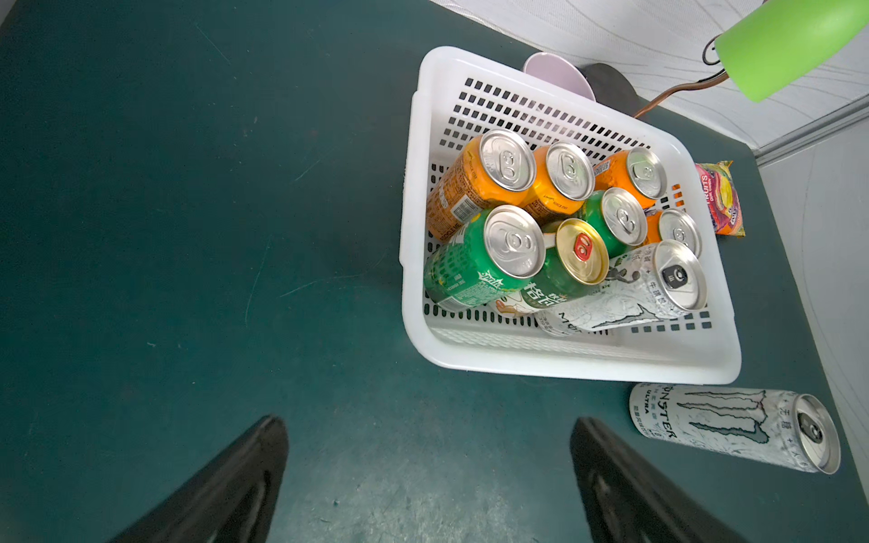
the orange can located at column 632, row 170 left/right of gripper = Right
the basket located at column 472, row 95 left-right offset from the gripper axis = Right 43 mm
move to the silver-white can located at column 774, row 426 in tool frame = Right 278 mm; down 134 mm; forward 100 mm
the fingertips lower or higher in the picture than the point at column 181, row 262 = Lower
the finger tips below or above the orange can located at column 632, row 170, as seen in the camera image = Below
